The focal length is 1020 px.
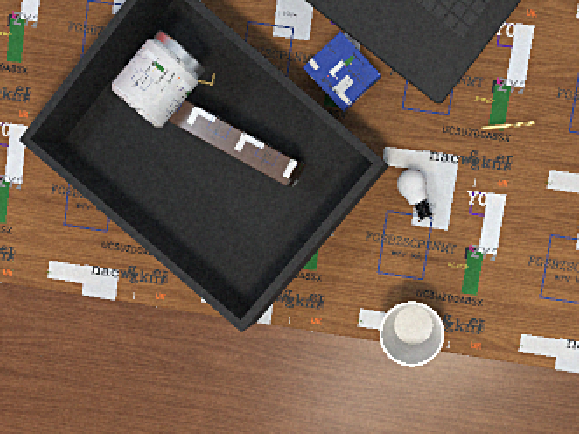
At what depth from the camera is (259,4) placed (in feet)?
4.931

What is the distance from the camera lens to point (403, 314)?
4.841 ft

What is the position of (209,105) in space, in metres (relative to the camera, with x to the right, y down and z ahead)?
(-0.115, -0.158, 1.513)

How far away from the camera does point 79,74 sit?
1.418m

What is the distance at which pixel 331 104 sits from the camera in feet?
4.889

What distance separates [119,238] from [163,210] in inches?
3.13

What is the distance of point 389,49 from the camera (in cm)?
146.6

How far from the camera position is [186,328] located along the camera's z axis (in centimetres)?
233.5

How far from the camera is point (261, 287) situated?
1.506 metres

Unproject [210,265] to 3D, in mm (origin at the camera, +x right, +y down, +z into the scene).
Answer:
(-116, 71, 1516)

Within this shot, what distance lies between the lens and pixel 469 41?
145.0 cm
